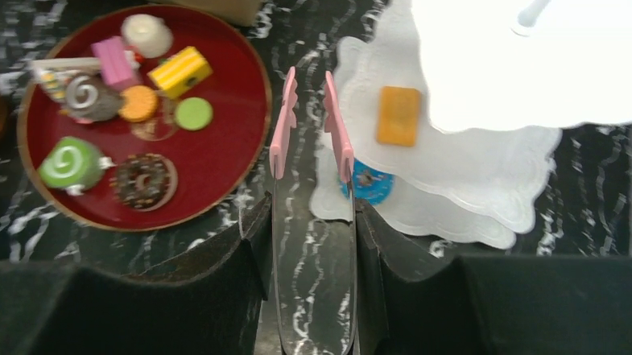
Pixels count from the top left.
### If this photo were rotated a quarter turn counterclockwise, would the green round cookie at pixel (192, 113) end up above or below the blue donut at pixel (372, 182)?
below

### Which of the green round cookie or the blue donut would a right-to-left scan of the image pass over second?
the green round cookie

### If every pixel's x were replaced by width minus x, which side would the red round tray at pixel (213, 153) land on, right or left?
right

